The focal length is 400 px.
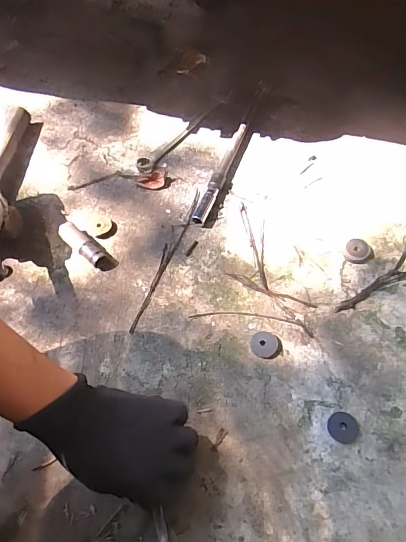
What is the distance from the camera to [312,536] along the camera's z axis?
372 millimetres

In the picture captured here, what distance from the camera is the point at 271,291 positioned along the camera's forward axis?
504mm

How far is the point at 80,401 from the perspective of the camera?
350 millimetres

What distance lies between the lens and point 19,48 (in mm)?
803

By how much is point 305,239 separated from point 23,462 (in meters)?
0.424

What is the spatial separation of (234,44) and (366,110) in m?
0.316

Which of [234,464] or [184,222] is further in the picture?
[184,222]

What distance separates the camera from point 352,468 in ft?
1.308

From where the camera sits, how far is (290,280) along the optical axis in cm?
51.2

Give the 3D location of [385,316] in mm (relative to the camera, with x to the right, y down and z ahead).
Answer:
(220, 55, 479)

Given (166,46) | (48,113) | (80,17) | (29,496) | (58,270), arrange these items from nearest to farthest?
(29,496), (58,270), (48,113), (166,46), (80,17)

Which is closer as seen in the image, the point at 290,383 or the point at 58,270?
the point at 290,383

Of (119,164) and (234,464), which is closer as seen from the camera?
(234,464)

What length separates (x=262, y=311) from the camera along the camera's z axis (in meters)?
0.491

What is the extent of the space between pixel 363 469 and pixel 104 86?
2.442 feet

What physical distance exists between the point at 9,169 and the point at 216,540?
1.989 feet

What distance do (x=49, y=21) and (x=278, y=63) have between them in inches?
19.97

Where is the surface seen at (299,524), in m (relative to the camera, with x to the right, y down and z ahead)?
(0.092, 0.241, 0.378)

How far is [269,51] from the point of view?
80.0 centimetres

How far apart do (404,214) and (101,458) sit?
1.601ft

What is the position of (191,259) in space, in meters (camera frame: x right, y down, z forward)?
(-0.016, -0.016, 0.538)

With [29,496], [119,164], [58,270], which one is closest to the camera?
[29,496]

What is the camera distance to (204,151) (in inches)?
25.20
